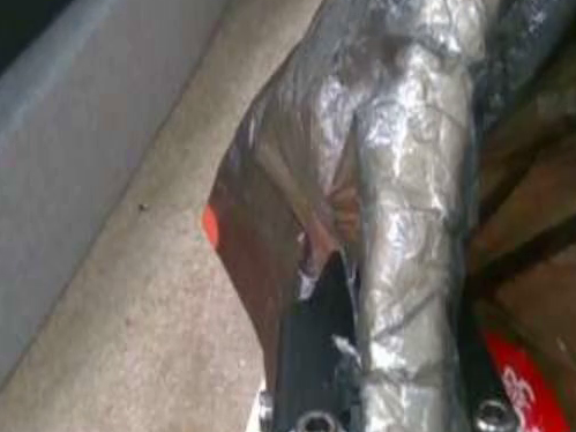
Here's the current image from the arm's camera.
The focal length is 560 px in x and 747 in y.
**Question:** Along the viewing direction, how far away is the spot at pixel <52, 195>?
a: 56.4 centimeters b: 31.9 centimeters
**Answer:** a

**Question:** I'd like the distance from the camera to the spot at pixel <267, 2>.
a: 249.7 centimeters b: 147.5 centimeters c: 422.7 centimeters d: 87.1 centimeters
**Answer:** d

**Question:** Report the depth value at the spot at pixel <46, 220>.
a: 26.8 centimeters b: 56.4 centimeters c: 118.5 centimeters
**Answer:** b

